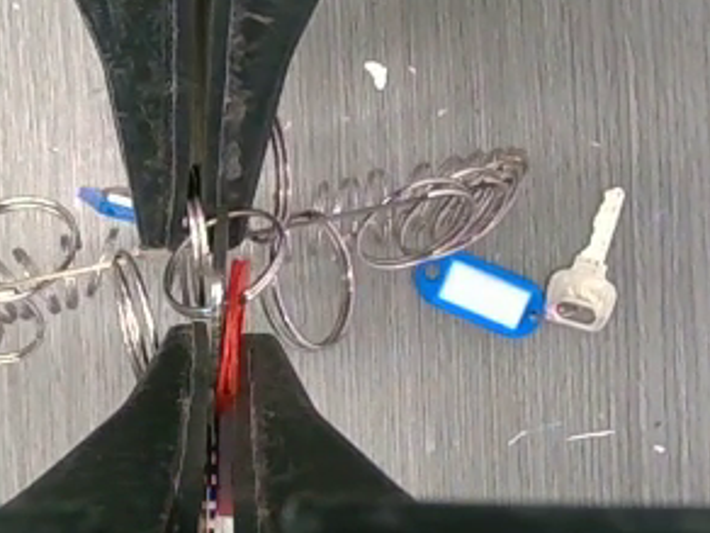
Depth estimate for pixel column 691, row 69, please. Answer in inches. 14.0 in from the camera.
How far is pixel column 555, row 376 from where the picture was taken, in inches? Depth: 14.3 in.
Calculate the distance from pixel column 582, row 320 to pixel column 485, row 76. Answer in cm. I'd say 9.5 cm.
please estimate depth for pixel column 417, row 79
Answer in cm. Pixel column 417, row 79 sits about 35.2 cm away.
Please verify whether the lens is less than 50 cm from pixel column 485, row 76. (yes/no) Yes
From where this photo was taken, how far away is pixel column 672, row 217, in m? Its depth is about 0.360 m.
